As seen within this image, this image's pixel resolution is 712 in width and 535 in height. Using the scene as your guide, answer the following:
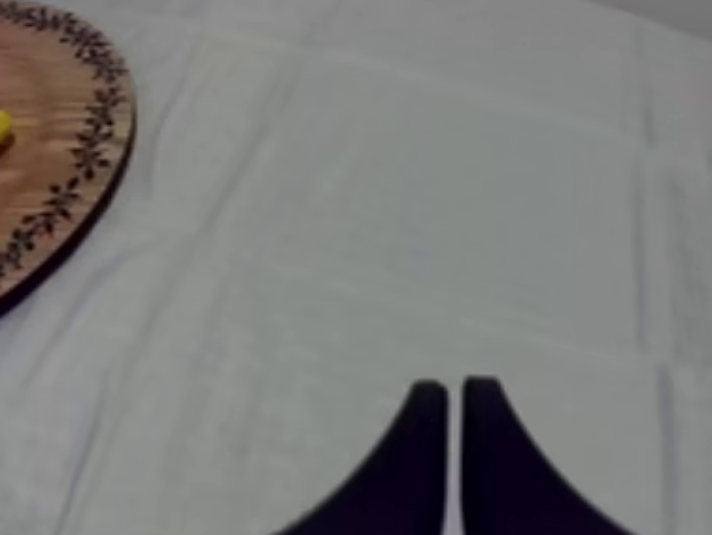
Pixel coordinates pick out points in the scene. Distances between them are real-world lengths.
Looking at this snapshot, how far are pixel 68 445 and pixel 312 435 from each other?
10.2 cm

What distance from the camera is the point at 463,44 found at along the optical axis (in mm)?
503

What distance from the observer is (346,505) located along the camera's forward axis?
73mm

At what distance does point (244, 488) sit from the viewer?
27.4 cm

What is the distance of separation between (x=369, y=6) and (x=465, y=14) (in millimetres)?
74

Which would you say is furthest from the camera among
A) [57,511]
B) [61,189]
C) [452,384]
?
[61,189]

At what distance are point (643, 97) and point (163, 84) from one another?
13.03 inches

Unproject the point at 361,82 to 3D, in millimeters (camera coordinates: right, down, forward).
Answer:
(2, -118, 459)

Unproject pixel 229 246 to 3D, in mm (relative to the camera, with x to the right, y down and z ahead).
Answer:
(-62, -10, 358)

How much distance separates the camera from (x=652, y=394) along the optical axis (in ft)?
1.06

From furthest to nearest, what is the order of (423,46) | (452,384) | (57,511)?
(423,46) → (452,384) → (57,511)

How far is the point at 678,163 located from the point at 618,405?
0.20 metres

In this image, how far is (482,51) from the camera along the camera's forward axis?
1.643ft

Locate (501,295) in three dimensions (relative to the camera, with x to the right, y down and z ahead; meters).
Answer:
(0.071, 0.014, 0.354)

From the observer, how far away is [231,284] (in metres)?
0.34

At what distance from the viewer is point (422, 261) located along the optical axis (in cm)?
36.4

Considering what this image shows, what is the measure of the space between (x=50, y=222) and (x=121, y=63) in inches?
5.58

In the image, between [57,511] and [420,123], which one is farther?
[420,123]

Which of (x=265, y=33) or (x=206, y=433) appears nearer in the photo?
(x=206, y=433)

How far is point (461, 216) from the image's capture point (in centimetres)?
38.7

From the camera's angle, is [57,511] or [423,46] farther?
[423,46]

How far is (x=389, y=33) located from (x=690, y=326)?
0.29 meters

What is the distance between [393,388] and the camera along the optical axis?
12.26 inches
